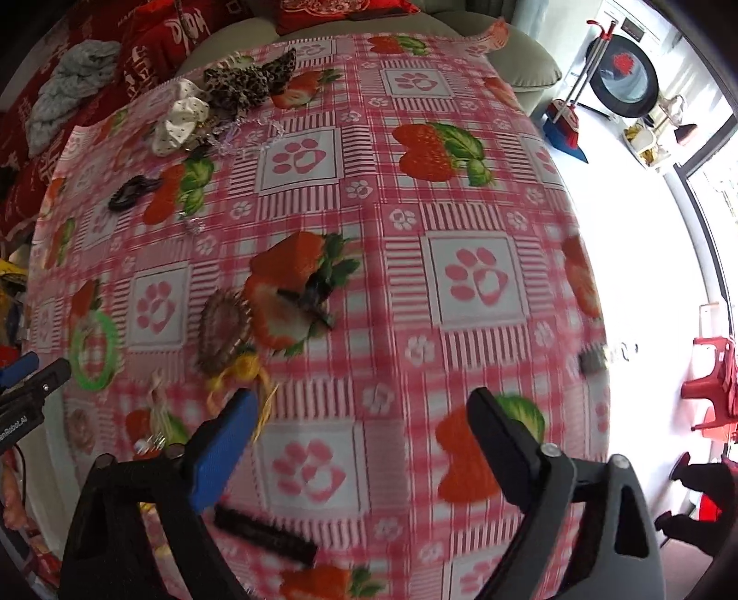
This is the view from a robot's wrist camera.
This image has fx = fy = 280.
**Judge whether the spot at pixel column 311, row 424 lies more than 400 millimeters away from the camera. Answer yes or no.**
No.

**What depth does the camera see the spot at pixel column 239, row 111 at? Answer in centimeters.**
Approx. 21.5 centimeters.

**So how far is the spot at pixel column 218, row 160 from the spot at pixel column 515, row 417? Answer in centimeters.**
Approx. 33.4 centimeters.

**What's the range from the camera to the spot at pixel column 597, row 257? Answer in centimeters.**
Approx. 78.6 centimeters.

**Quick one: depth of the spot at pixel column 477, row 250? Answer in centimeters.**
Approx. 19.1 centimeters.

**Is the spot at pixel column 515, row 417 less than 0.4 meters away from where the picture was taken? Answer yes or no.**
Yes.

